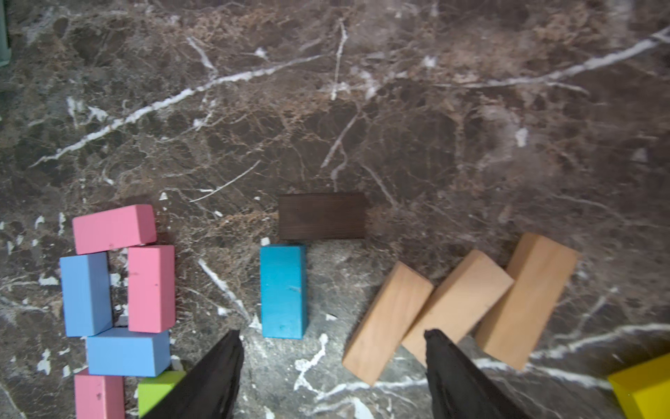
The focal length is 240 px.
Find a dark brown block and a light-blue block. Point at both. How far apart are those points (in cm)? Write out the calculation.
Dark brown block: at (315, 215), depth ~ 16.0 cm
Light-blue block: at (84, 274), depth ~ 18.6 cm
Gap across the image ~ 19.0 cm
Depth gap = 18.6 - 16.0 = 2.6 cm
Straight-line distance = sqrt(gap across the image**2 + depth gap**2) = sqrt(19.0**2 + 2.6**2) = 19.2 cm
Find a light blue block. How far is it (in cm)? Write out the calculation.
Location: (122, 352)
Edges: (87, 350), (169, 353)
Size in the image = sqrt((169 - 87)**2 + (353 - 350)**2) = 82 px
Physical size ~ 6.3 cm
Depth = focal length * physical size / size in the image = 240 * 6.3 / 82 = 18.4 cm
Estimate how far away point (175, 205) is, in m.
0.19
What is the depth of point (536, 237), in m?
0.14
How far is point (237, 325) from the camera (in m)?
0.18
